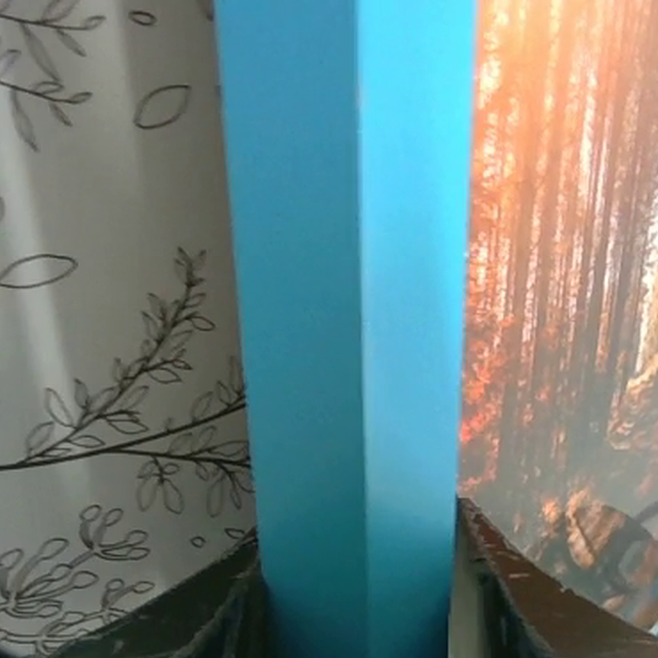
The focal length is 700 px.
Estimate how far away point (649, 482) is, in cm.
30.1
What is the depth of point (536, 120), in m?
0.167
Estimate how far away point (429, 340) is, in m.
0.098
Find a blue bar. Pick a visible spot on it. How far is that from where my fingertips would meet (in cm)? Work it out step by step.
Where the fingertips would meet: pixel (371, 521), depth ≈ 14.9 cm
Blue bar: pixel (347, 93), depth ≈ 7.9 cm
Forward = object depth - fingertip depth = 7.9 - 14.9 = -7.0 cm
Right of the fingertips ≈ -0.2 cm
Down from the fingertips ≈ -5.8 cm
Total distance = sqrt(forward^2 + right^2 + down^2) = sqrt((-7.0)^2 + (-0.2)^2 + (-5.8)^2) = 9.1 cm
